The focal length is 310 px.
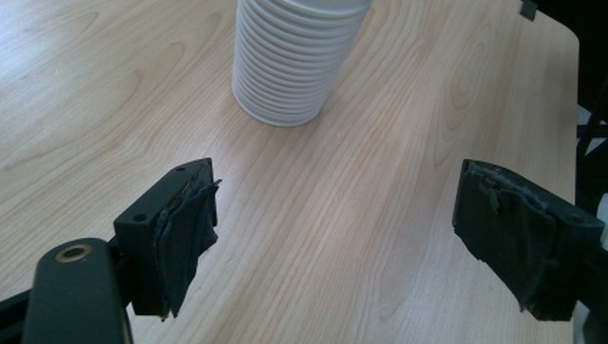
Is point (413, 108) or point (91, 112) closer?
point (91, 112)

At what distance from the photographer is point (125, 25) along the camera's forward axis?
23.6 centimetres

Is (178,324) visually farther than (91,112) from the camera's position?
No

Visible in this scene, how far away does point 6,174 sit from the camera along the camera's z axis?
16.8 cm

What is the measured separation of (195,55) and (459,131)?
0.230 m

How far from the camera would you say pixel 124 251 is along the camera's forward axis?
0.066 m

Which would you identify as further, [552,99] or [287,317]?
[552,99]

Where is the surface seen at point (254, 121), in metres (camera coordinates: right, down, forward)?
(-0.036, -0.037, 0.224)

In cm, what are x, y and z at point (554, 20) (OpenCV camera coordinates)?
(34.8, -21.1, 42.9)

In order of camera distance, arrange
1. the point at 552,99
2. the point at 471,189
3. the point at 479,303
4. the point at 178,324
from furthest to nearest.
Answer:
the point at 552,99
the point at 479,303
the point at 178,324
the point at 471,189

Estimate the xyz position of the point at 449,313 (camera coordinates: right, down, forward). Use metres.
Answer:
(0.091, 0.089, 0.194)

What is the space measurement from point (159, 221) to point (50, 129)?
0.172 metres

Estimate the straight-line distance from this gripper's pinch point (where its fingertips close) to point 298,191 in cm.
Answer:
9.7

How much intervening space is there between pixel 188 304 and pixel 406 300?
0.127m

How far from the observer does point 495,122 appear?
0.955 ft

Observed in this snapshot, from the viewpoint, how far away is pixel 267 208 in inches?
7.72

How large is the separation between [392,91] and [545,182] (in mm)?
157

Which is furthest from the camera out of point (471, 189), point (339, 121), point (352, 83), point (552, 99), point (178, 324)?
point (552, 99)

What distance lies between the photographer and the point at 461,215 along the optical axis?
0.270ft

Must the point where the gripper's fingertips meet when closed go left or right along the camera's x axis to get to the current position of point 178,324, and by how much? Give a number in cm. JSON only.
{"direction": "left", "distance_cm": 7.3}

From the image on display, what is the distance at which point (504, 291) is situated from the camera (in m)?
0.211

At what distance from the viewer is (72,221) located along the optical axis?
0.542 ft

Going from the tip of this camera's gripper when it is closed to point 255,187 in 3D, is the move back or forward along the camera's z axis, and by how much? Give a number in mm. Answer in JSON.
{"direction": "forward", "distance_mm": 90}

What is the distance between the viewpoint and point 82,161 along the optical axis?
181 mm

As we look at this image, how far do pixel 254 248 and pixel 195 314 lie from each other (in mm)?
45

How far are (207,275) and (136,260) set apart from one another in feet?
0.365

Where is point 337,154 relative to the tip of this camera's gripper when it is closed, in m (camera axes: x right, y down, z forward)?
(0.015, -0.015, 0.118)
